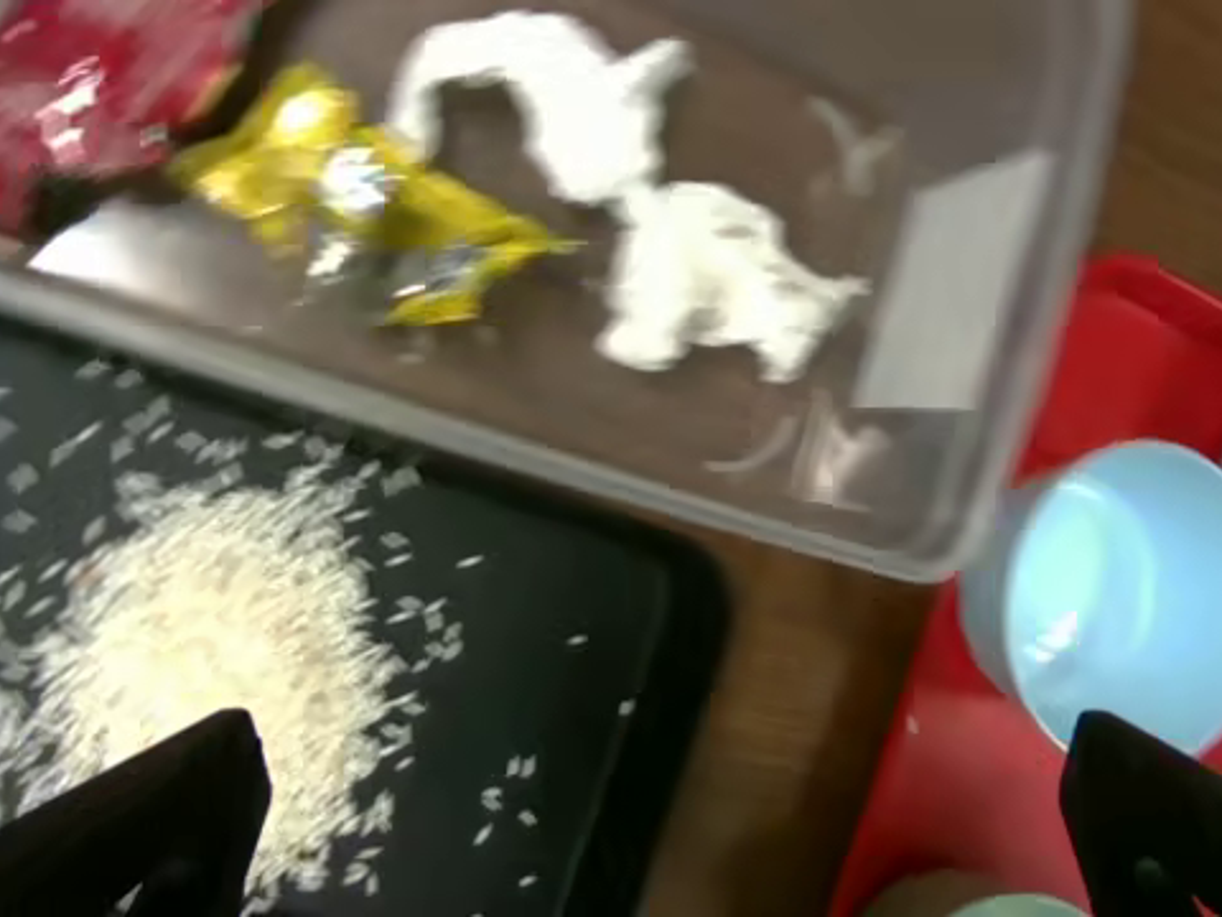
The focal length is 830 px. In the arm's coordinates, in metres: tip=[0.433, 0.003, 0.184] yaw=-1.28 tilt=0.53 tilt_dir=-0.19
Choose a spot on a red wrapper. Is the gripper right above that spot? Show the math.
Red wrapper: at (90, 75)
Spot straight below the gripper: (517, 566)
Error right in the picture ≈ -0.119 m
Error up in the picture ≈ 0.138 m
Picture right, in the arm's axes = (cos(yaw), sin(yaw)) = (cos(-1.28), sin(-1.28)) = (0.287, -0.958)
Picture up, in the arm's axes = (-sin(yaw), cos(yaw)) = (0.958, 0.287)
Move = error right · picture right + error up · picture up = -0.119 · (0.287, -0.958) + 0.138 · (0.958, 0.287) = (0.098, 0.154) m
New position = tip + move = (0.433, 0.003) + (0.098, 0.154) = (0.531, 0.157) m
Length of the move = √(0.098² + 0.154²) = 0.183 m
Lined up (within 0.02 m)? 0.183 ≥ 0.02, so no
